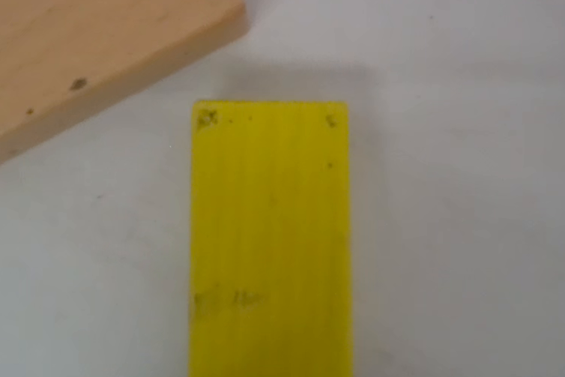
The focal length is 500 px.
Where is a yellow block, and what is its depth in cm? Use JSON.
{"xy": [270, 351], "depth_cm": 8.4}
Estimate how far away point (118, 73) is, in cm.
9.2
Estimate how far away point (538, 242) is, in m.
0.100
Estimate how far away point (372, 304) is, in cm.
9.9
